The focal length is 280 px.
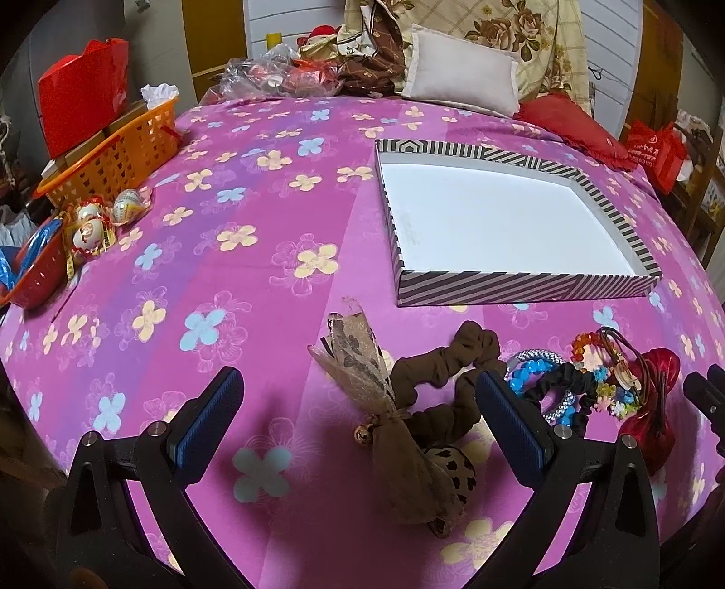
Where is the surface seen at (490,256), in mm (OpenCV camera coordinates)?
(118, -36, 231)

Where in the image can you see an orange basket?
[113,154]

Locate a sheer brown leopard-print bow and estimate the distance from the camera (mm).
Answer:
[385, 407], 131 mm

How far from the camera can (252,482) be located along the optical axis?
0.410 ft

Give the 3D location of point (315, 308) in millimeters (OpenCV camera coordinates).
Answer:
(-31, 9, 199)

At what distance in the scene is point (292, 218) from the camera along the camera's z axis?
0.27 metres

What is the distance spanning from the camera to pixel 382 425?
0.13 meters

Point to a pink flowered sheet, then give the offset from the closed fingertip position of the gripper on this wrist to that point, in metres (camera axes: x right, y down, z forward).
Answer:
[273,218], offset (-0.087, -0.114, 0.137)

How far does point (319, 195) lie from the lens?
290 mm

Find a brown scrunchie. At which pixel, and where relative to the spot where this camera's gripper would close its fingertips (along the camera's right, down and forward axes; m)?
[449,367], offset (0.052, 0.006, 0.021)

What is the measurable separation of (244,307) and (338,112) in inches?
19.80

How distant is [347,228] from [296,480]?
209 mm

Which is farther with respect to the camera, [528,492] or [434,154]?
[434,154]

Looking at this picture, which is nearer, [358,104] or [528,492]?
[528,492]

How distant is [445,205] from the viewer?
27.6cm

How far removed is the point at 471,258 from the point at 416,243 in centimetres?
5.1

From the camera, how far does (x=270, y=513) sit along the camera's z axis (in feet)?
0.37

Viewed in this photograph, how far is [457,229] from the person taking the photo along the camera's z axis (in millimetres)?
252

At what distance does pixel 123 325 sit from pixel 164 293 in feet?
0.17

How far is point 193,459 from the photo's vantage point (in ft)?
0.20
